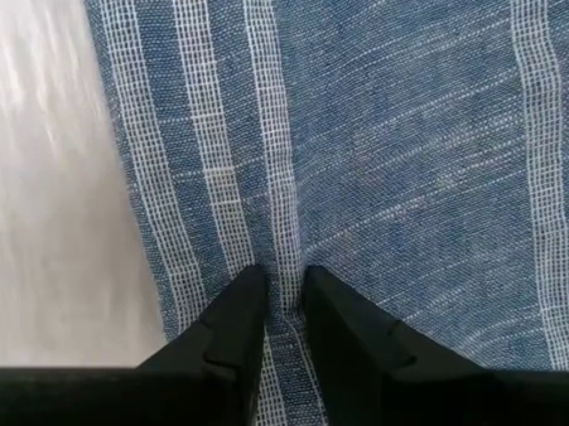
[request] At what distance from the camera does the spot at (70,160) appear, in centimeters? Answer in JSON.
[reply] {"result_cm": 8.9}
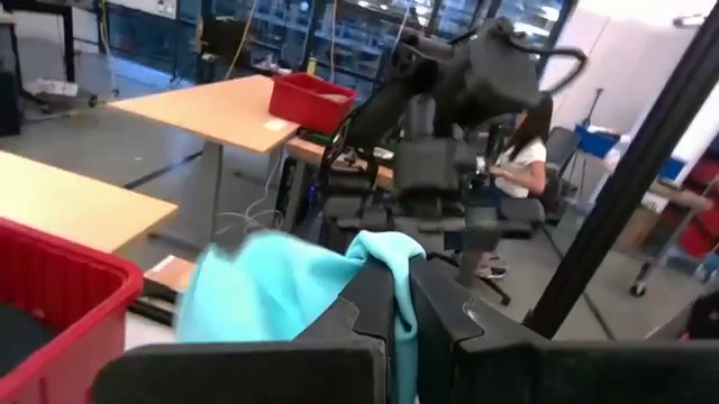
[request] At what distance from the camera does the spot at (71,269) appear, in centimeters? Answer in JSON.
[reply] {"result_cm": 52.7}
